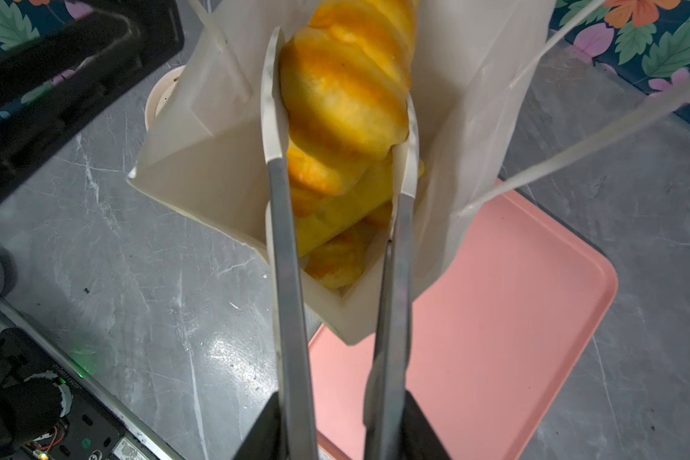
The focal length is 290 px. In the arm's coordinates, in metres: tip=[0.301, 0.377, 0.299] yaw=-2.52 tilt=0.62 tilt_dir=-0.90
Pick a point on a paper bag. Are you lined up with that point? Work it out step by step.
Paper bag: pixel (207, 118)
Going straight down, the gripper lands at: (336, 405)
Error right in the picture ≈ -0.067 m
Error up in the picture ≈ 0.116 m
Picture right, in the arm's axes = (cos(yaw), sin(yaw)) = (cos(-2.52), sin(-2.52)) = (-0.813, -0.582)
Picture up, in the arm's axes = (-sin(yaw), cos(yaw)) = (0.582, -0.813)
Move = error right × picture right + error up × picture up = -0.067 × (-0.813, -0.582) + 0.116 × (0.582, -0.813) = (0.122, -0.055) m
New position = tip + move = (0.301, 0.377) + (0.122, -0.055) = (0.423, 0.322) m
Length of the move = √(0.122² + (-0.055)²) = 0.134 m
Lined up (within 0.02 m)? 0.134 ≥ 0.02, so no
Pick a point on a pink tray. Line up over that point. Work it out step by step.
Pink tray: pixel (507, 318)
Going straight down, the gripper lands at: (336, 405)
Error right in the picture ≈ 0.204 m
Error up in the picture ≈ -0.001 m
Picture right, in the arm's axes = (cos(yaw), sin(yaw)) = (cos(-2.52), sin(-2.52)) = (-0.813, -0.582)
Picture up, in the arm's axes = (-sin(yaw), cos(yaw)) = (0.582, -0.813)
Move = error right × picture right + error up × picture up = 0.204 × (-0.813, -0.582) + (-0.001) × (0.582, -0.813) = (-0.166, -0.118) m
New position = tip + move = (0.301, 0.377) + (-0.166, -0.118) = (0.135, 0.259) m
Length of the move = √((-0.166)² + (-0.118)²) = 0.204 m
Lined up to begin with (within 0.02 m)? 0.204 ≥ 0.02, so no
